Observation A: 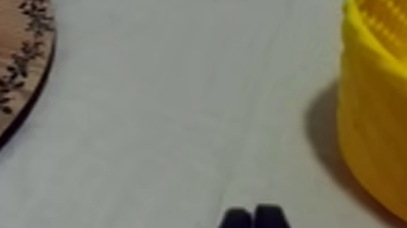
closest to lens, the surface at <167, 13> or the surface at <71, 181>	the surface at <71, 181>
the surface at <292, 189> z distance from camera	33 centimeters
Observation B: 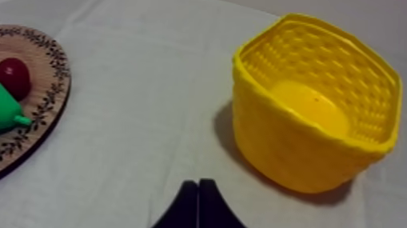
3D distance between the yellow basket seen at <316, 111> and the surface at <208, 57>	18 centimeters
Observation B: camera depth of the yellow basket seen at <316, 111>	42 centimeters
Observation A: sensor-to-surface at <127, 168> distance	32 centimeters
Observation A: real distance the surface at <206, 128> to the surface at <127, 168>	6 centimeters
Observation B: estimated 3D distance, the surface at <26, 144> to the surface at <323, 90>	40 centimeters
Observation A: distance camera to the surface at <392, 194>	30 centimeters
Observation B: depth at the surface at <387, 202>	34 centimeters
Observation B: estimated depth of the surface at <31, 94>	33 centimeters
